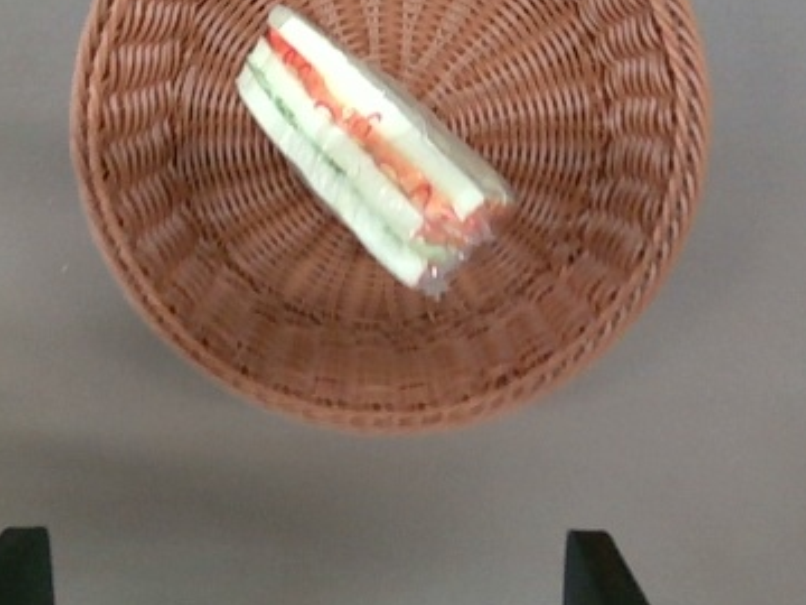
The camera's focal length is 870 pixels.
[request] Suppose a gap were cut just big enough for the sandwich to drop through. Could the basket at (596, 7) be dropped through it?
[reply] no
[request] Lit by the same flash from equal distance, which of the sandwich or the basket at (596, 7) would block less of the light?
[reply] the sandwich
